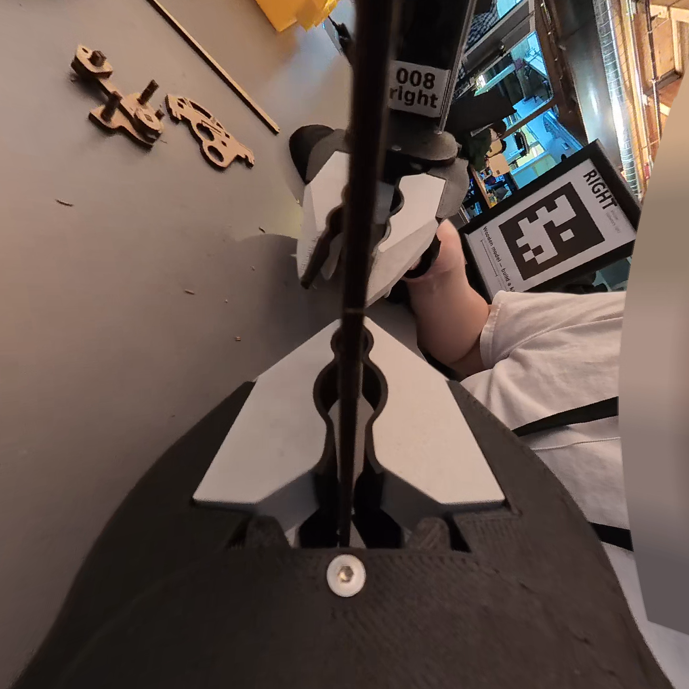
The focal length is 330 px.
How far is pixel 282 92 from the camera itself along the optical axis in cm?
31.5

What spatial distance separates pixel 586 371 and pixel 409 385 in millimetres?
310

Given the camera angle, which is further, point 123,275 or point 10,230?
point 123,275

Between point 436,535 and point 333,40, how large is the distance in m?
0.859

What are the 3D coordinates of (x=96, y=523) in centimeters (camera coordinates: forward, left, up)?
(9.5, 7.1, -5.2)

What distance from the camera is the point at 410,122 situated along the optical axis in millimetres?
222

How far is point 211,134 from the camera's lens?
0.661ft

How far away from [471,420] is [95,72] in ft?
0.668

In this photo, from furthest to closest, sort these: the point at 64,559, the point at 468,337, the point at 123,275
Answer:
1. the point at 468,337
2. the point at 123,275
3. the point at 64,559

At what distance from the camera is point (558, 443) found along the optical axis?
0.287 meters

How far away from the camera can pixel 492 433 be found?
0.077 meters

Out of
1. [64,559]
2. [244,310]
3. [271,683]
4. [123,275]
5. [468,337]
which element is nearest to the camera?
[271,683]

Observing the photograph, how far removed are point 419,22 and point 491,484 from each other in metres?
0.229

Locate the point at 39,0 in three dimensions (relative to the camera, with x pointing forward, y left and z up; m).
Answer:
(0.147, 0.129, 0.147)

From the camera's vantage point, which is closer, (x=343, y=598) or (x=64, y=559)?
(x=343, y=598)

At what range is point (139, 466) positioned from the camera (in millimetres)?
109

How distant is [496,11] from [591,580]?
2.073 metres

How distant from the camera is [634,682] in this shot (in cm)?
4.1

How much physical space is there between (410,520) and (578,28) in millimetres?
6905

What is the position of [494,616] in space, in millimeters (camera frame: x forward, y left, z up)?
(44, -21, -39)

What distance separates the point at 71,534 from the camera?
0.298ft

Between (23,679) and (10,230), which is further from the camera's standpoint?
(10,230)

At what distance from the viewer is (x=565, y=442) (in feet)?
0.931
